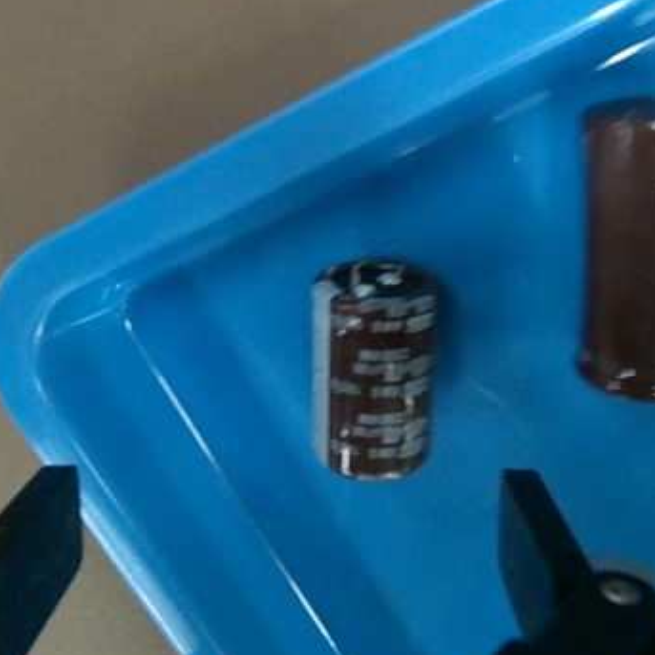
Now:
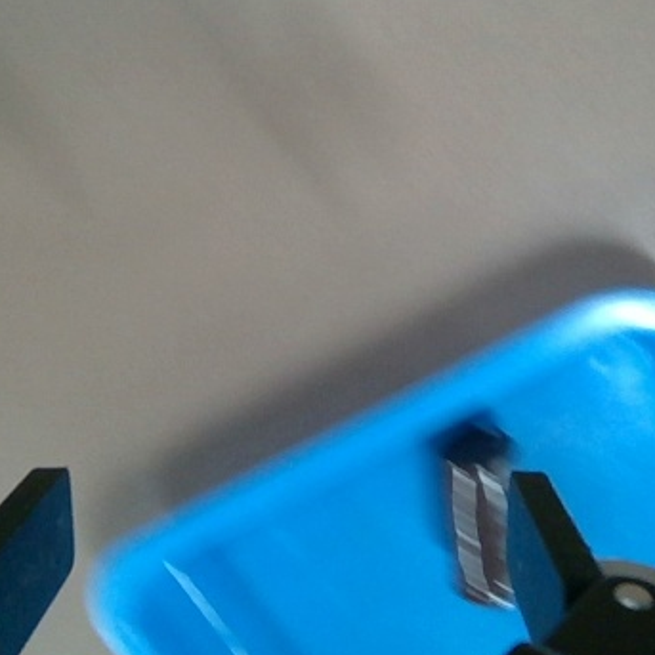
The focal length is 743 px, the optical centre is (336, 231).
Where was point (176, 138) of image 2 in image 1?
out of view
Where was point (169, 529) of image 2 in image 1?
[99, 213]
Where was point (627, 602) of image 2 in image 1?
on the gripper
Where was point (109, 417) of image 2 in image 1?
[32, 55]
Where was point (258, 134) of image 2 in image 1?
out of view
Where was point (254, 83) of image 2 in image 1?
out of view
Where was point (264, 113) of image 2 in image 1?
out of view
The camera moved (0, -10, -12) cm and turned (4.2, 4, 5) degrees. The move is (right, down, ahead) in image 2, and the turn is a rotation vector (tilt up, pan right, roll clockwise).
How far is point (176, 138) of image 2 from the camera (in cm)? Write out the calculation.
In image 1: out of view, so can't triangulate
Estimated depth ≈ 27.1 cm
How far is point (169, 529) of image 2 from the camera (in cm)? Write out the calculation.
In image 1: (99, 213)
Lens distortion: small
Without the rotation = (99, 213) rotated by (-4.2, -4, -5) degrees = (42, 291)
Disparity in y = 291 - 529 = -238 px
Pixels from centre = 291 - 231 = 60 px
Depth = (focal length * move down - pixels from centre * move ahead) / disparity = (743 * (-10) - 60 * (-12)) / (-238) = (-7430 - (-720)) / (-238) = -6710 / (-238) = 28.2 cm
